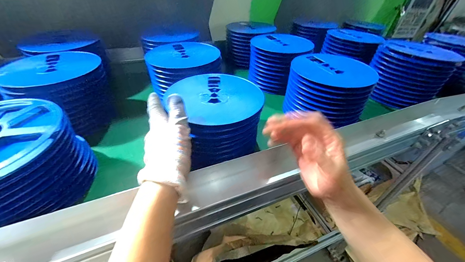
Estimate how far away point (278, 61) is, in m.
0.544
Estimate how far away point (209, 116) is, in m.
0.342
